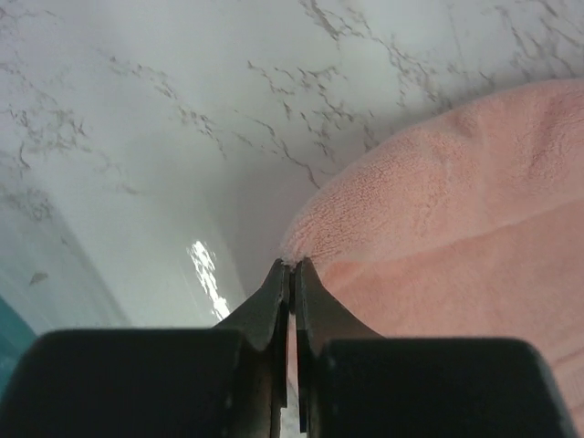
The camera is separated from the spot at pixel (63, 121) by 0.200m.
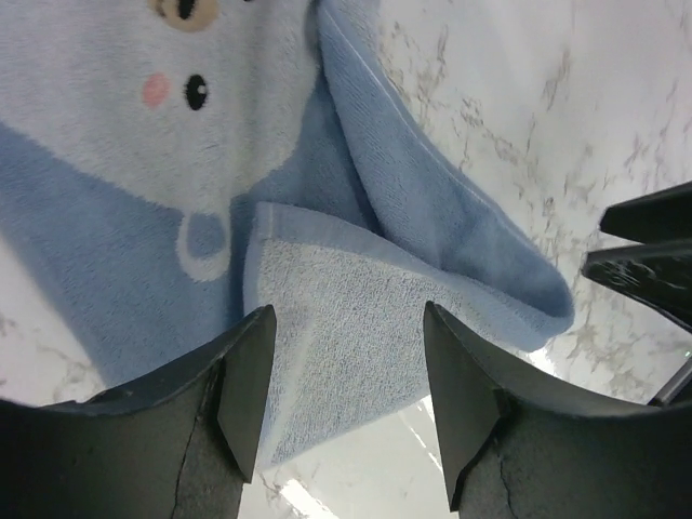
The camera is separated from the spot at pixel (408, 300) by 0.239m.
